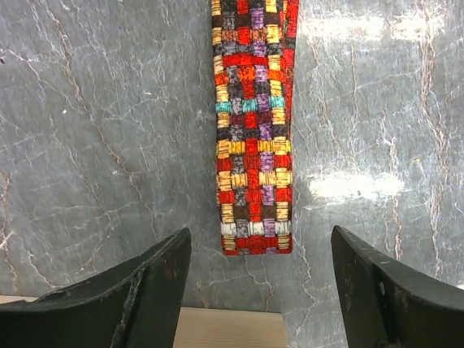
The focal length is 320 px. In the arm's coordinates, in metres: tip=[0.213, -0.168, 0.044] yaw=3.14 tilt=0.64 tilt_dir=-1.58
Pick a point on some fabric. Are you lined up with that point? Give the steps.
Fabric: pixel (253, 30)
Going straight down, the gripper lands at: (261, 236)
Offset right in the image: about -0.003 m
Offset up in the image: about 0.094 m
Image right, in the arm's axes = (cos(yaw), sin(yaw)) = (cos(3.14), sin(3.14)) = (-1.000, 0.002)
Image up, in the arm's axes = (-sin(yaw), cos(yaw)) = (-0.002, -1.000)
Move = offset right * image right + offset up * image up = -0.003 * (-1.000, 0.002) + 0.094 * (-0.002, -1.000) = (0.003, -0.094) m
New position = tip + move = (0.213, -0.168) + (0.003, -0.094) = (0.216, -0.262) m
Distance to move = sqrt(0.003^2 + (-0.094)^2) = 0.094 m
Lined up (within 0.02 m)? 0.094 >= 0.02, so no
